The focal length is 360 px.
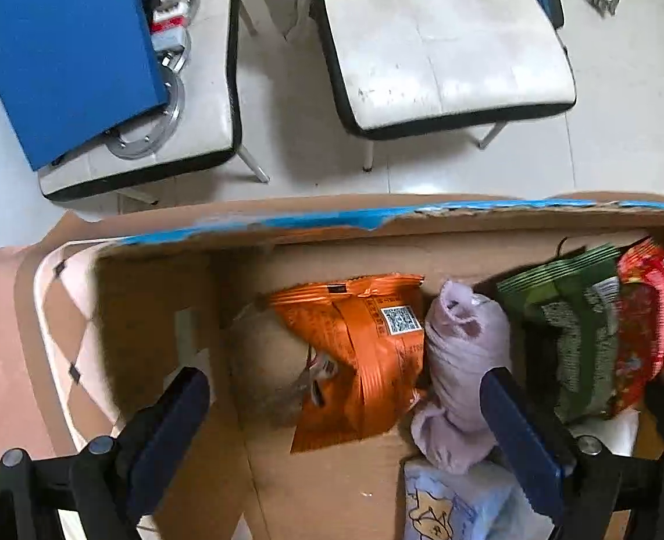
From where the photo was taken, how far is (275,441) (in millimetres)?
199

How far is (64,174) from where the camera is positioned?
0.457m

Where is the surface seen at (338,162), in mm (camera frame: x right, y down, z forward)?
(14, -267, 858)

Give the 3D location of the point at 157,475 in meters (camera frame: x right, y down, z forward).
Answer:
(-0.045, 0.052, 0.071)

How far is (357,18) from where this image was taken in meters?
0.482

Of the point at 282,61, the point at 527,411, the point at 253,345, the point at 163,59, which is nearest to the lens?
the point at 527,411

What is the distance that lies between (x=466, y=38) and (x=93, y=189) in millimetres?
669

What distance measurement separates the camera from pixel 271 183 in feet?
2.837

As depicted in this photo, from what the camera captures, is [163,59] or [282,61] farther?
[282,61]

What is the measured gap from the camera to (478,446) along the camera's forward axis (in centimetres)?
16.0

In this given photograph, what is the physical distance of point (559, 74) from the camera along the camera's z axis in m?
0.458

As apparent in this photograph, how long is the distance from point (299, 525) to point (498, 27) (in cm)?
73.2

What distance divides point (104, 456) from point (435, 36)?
0.636 m

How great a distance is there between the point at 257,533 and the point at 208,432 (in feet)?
0.331

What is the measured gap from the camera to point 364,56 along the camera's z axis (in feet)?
1.593

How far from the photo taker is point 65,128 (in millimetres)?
421

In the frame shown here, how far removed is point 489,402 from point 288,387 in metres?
0.124

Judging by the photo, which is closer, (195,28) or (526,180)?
(195,28)

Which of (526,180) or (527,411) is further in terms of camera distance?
(526,180)

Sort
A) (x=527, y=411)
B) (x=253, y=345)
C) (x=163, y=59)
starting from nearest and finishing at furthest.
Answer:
(x=527, y=411) → (x=253, y=345) → (x=163, y=59)

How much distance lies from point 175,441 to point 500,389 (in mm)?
96

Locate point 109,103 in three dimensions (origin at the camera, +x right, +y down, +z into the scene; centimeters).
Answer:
(-33.9, -25.0, 41.5)

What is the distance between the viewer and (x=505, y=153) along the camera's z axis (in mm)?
847
